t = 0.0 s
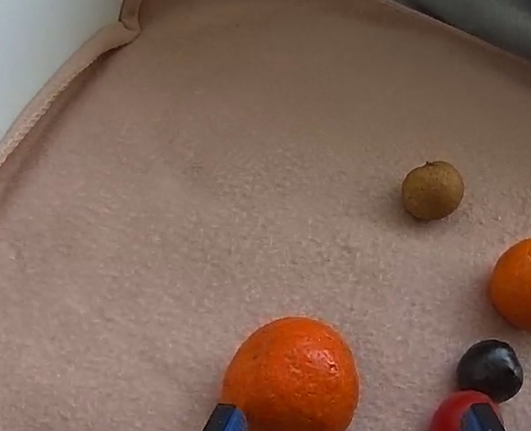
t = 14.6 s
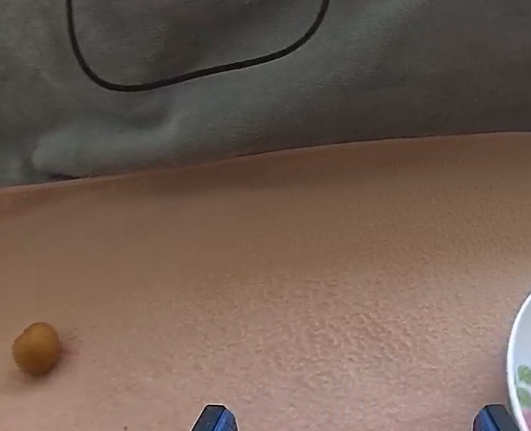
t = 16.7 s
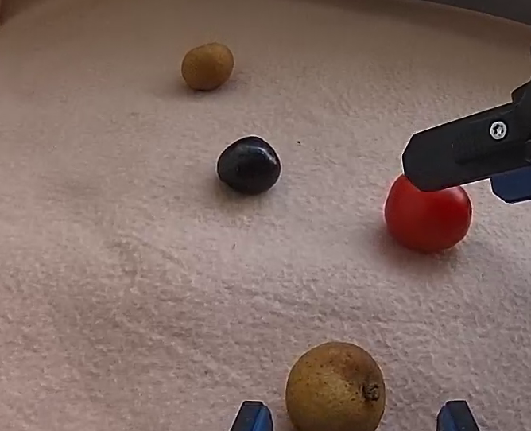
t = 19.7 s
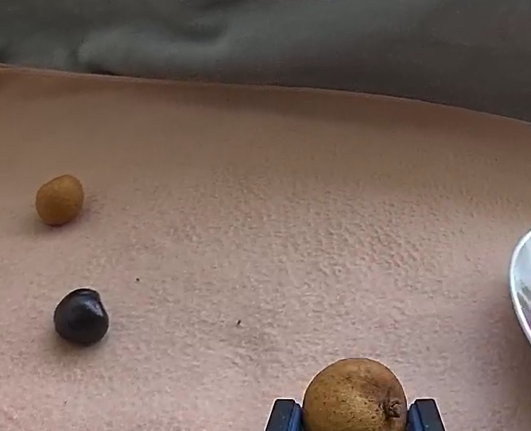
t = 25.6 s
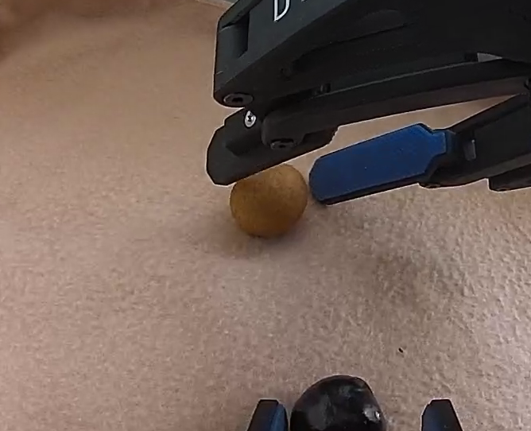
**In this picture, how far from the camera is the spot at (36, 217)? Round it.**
16 centimeters

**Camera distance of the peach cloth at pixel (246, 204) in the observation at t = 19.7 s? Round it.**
27 centimeters

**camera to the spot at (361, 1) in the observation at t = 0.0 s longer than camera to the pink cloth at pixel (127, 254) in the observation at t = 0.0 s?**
Yes

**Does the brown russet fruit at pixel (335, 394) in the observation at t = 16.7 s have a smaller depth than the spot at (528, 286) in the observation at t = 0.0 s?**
Yes

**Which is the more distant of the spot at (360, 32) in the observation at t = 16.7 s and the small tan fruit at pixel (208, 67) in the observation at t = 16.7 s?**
The spot at (360, 32) in the observation at t = 16.7 s

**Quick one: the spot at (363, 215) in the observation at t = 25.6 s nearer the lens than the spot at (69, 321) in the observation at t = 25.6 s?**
No

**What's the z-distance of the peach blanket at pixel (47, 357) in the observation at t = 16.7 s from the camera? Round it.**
14 centimeters

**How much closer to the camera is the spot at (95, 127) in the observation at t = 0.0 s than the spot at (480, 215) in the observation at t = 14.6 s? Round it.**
9 centimeters

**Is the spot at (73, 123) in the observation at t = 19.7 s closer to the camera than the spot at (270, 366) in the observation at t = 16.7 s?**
No

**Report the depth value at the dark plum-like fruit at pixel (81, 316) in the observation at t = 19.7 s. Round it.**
19 centimeters

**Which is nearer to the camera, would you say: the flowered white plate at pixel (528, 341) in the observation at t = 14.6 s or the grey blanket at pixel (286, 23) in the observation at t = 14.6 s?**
The flowered white plate

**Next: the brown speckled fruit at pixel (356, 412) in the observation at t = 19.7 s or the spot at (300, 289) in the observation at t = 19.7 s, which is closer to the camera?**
The brown speckled fruit at pixel (356, 412) in the observation at t = 19.7 s

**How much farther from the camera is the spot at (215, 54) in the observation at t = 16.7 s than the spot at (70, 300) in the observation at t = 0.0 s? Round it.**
8 centimeters

